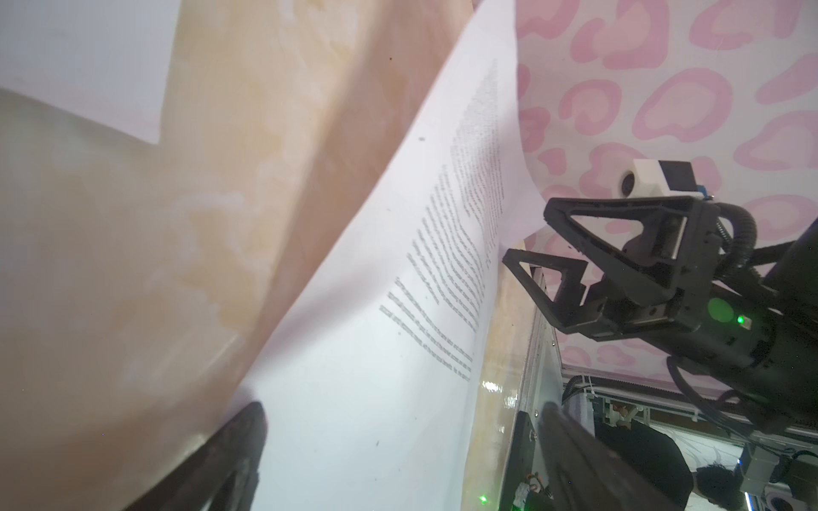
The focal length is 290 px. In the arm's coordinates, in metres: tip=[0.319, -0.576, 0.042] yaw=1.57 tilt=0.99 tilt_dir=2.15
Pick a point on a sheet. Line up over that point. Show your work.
Sheet: at (364, 373)
Going straight down, the gripper lands at: (325, 389)
Error right in the image ≈ 0.020 m
Error up in the image ≈ 0.001 m
Image right, in the arm's axes = (cos(yaw), sin(yaw)) = (cos(1.57), sin(1.57)) = (0.001, 1.000)
Image up, in the arm's axes = (-sin(yaw), cos(yaw)) = (-1.000, 0.001)
Move = error right * image right + error up * image up = 0.020 * (0.001, 1.000) + 0.001 * (-1.000, 0.001) = (-0.001, 0.020) m
Goal = tip + move = (0.319, -0.576) + (-0.001, 0.020) = (0.318, -0.556) m
Length of the move = sqrt((-0.001)^2 + 0.020^2) = 0.02002 m
Lined up before the move (within 0.02 m)? 0.02002 >= 0.02, so no
